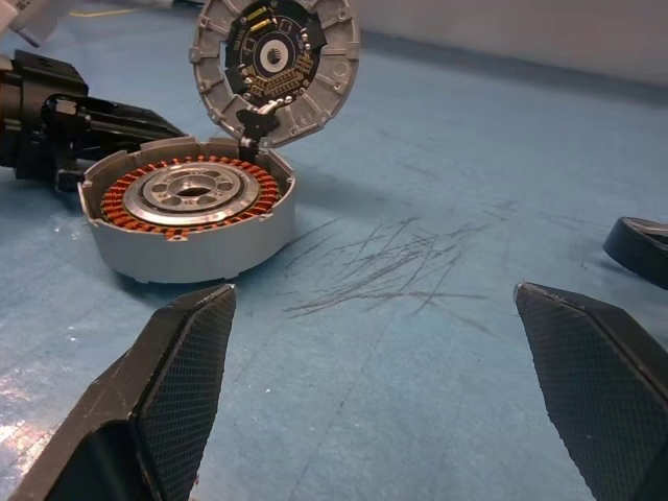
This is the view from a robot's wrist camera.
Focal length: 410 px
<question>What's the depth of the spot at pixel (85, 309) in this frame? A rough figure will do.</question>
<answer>17 centimeters.</answer>
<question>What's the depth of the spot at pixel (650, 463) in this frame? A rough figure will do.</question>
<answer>6 centimeters.</answer>
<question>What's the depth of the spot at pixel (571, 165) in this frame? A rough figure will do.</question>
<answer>31 centimeters.</answer>
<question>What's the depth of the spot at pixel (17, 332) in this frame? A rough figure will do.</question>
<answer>16 centimeters.</answer>
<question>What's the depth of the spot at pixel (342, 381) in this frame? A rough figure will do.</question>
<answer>15 centimeters.</answer>
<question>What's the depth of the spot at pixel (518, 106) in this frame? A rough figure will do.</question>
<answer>41 centimeters.</answer>
